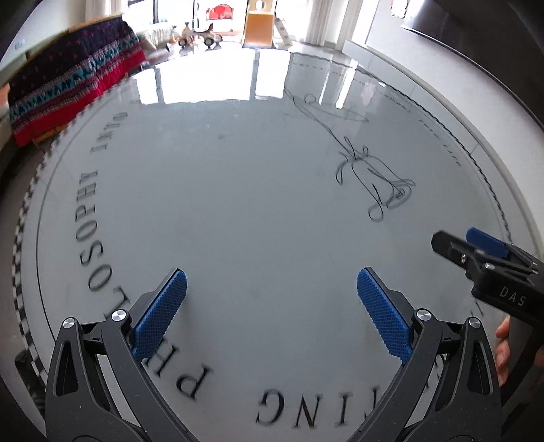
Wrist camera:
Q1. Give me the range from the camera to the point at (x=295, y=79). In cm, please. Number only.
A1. 28.5

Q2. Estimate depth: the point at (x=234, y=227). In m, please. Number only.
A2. 0.129

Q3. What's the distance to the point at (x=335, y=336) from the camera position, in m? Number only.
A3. 0.100

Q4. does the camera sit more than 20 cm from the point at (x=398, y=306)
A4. Nope.

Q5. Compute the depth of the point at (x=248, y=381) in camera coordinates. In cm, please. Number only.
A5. 8.2

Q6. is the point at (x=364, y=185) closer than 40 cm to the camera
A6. Yep.

